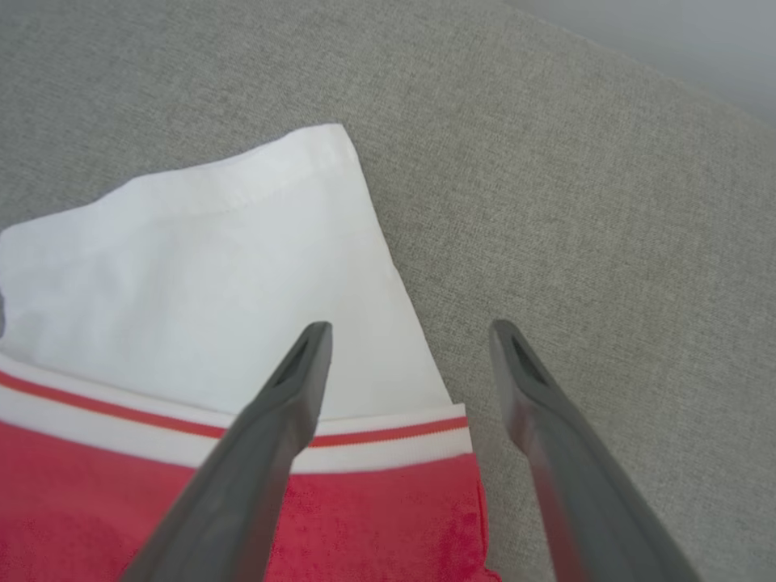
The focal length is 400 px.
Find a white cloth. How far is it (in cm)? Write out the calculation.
Position in the image: (167, 284)
Endpoints: (39, 367), (391, 262)
Size in the image = √((391 - 39)² + (367 - 262)²) = 367 px
Physical size ≈ 13.6 cm
Distance from the camera = focal length × physical size / size in the image = 400 × 13.6 / 367 = 14.8 cm
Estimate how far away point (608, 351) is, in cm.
16.0
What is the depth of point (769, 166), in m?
0.186
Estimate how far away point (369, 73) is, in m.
0.175
